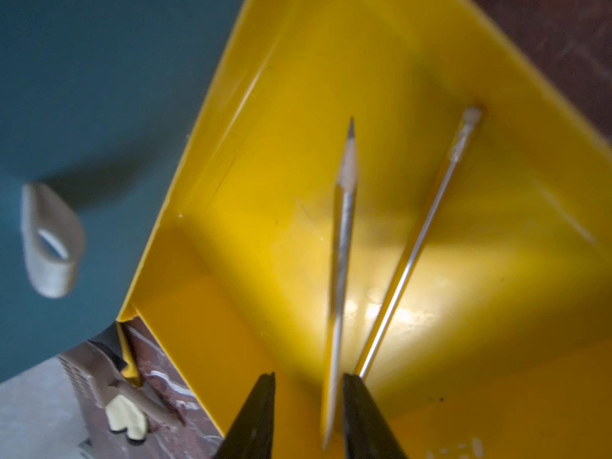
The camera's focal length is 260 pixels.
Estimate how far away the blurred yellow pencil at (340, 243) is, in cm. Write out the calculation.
Actual size ~ 18.5 cm
Edge pixels: (323, 446), (351, 119)
Apparent size = sqrt((351 - 323)**2 + (446 - 119)**2) = 328 px
Depth = focal length * actual size / apparent size = 260 * 18.5 / 328 = 14.7 cm
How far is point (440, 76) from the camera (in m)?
0.105
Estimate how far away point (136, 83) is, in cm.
6.1
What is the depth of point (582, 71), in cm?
9.0
